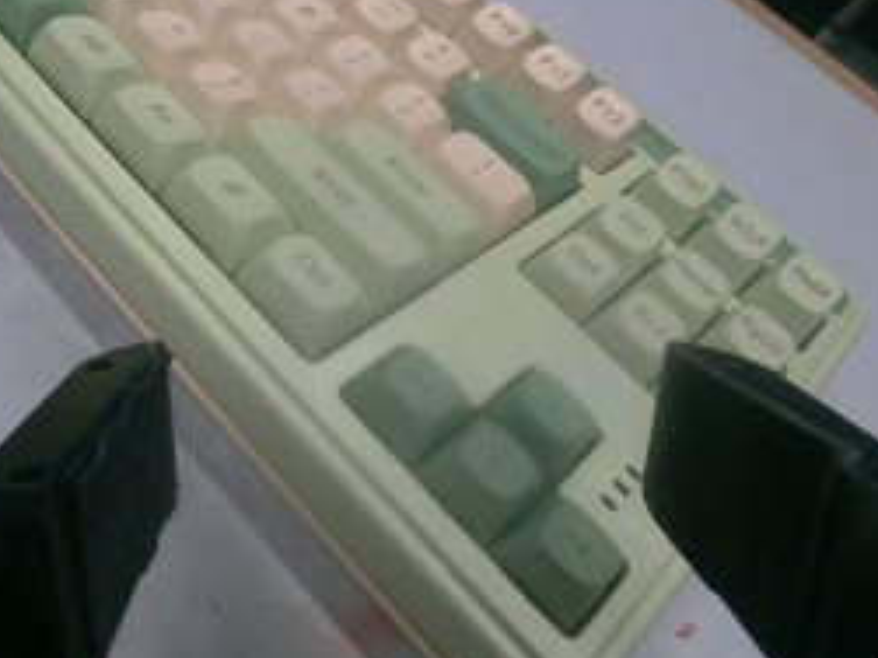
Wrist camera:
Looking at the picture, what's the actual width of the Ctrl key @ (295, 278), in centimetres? Probably around 2.2 centimetres.
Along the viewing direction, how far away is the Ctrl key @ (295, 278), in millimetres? Its depth is about 141 millimetres.
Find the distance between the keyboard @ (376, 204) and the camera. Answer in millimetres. Somewhere near 158 millimetres.
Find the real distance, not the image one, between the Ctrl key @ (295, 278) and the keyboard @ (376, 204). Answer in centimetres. Around 2.9 centimetres.
